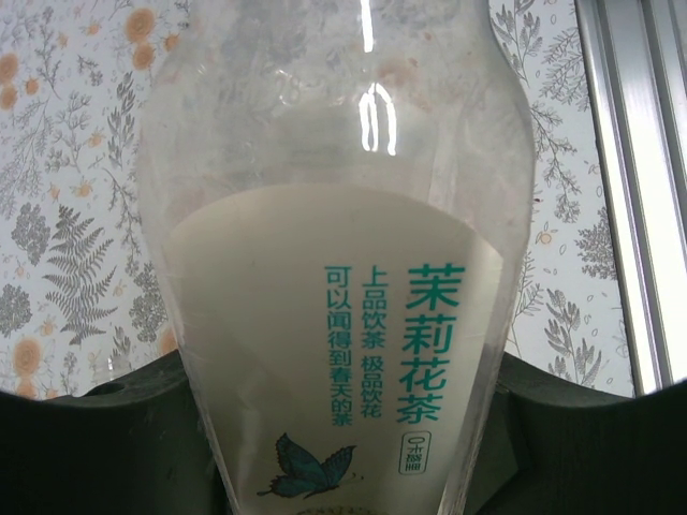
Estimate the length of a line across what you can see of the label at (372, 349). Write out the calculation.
Physical size ≈ 5.0 cm
Edge pixels: (183, 349), (481, 349)
Apparent size = 481 - 183 = 298 px
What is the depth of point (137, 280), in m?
0.426
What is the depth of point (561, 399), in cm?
6.8
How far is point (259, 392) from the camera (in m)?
0.070
